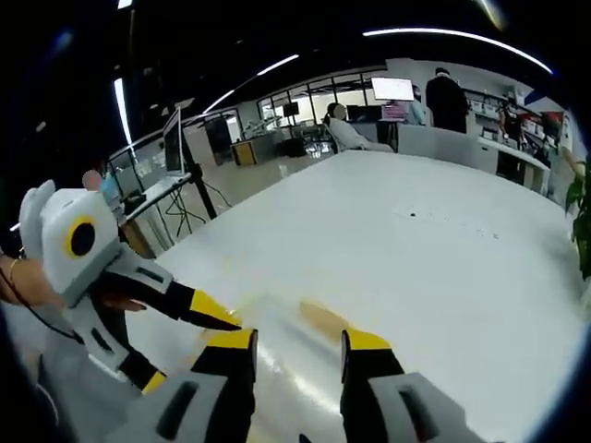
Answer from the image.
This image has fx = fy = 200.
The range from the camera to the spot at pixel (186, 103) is 3.531 meters.
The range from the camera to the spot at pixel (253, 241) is 0.409 meters.
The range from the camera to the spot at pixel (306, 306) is 0.247 meters.
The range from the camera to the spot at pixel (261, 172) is 3.800 meters.
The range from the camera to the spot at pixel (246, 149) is 4.304 meters.
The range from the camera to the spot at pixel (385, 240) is 0.326 meters.
